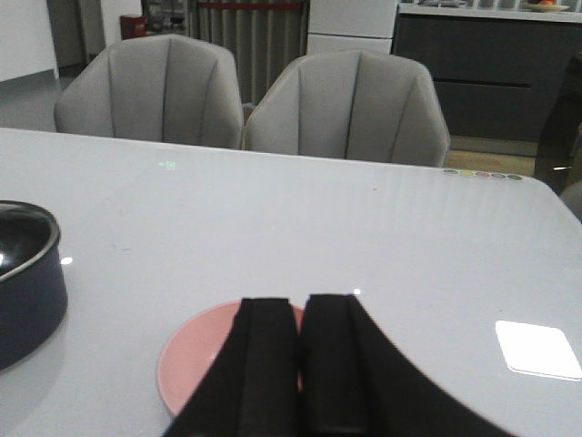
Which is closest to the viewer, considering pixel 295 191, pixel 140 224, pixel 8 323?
pixel 8 323

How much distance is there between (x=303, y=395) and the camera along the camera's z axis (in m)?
0.085

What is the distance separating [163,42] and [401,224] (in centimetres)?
83.6

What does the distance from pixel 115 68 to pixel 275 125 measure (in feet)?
1.443

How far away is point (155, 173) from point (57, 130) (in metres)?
0.491

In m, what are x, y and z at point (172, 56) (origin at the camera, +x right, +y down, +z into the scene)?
(-0.310, -0.386, 1.136)

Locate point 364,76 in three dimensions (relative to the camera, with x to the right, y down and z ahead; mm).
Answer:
(165, -315, 1057)

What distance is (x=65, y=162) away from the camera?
80.2cm

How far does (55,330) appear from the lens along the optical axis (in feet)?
1.377

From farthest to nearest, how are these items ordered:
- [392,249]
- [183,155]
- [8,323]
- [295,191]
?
[183,155] > [295,191] > [392,249] > [8,323]

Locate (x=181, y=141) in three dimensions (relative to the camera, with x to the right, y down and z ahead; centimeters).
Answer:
(-29.2, -17.5, 115.4)

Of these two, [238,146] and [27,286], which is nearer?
[27,286]

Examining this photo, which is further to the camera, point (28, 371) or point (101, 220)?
point (101, 220)

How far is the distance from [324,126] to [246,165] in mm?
336

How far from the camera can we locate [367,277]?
51.1cm

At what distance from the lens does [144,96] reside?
45.09 inches

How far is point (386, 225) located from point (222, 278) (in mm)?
248

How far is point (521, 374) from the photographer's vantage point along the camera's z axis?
39.3 centimetres

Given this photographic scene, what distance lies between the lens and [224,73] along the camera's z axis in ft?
3.540

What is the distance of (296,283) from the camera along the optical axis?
1.632ft

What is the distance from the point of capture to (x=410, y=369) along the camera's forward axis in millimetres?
82

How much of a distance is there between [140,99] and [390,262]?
864mm

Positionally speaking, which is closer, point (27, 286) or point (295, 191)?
point (27, 286)
